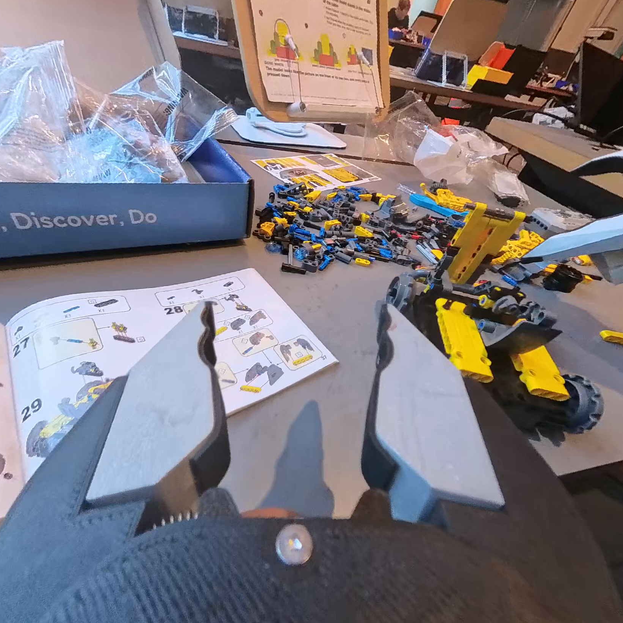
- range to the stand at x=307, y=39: 20 in
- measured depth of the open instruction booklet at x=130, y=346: 7 in
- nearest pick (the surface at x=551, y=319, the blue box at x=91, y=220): the surface at x=551, y=319
